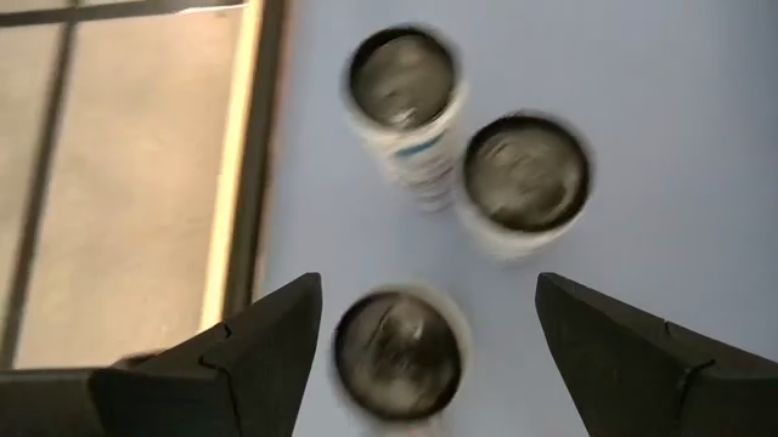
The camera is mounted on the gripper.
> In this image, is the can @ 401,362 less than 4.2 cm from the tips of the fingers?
no
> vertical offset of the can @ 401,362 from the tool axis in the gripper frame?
4.8 cm down
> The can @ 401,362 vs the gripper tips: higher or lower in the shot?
lower
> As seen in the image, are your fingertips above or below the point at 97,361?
above
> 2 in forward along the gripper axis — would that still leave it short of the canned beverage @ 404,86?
yes
